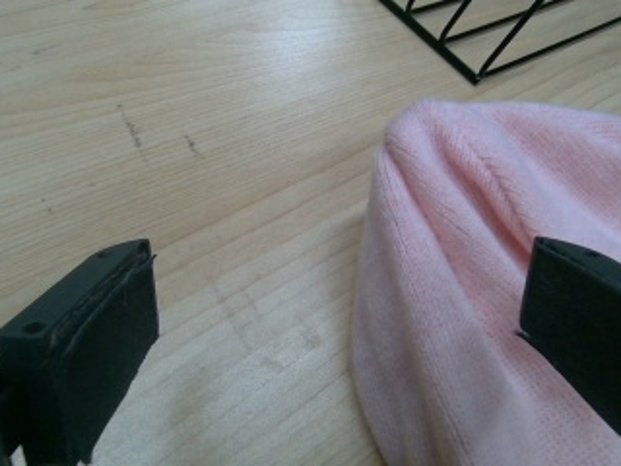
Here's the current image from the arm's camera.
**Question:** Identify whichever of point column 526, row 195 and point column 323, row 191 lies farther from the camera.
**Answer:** point column 323, row 191

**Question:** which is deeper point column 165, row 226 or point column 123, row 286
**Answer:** point column 165, row 226

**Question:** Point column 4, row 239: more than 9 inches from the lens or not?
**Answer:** no

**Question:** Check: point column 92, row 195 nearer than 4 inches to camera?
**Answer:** no

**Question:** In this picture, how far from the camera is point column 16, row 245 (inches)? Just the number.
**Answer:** 6.0

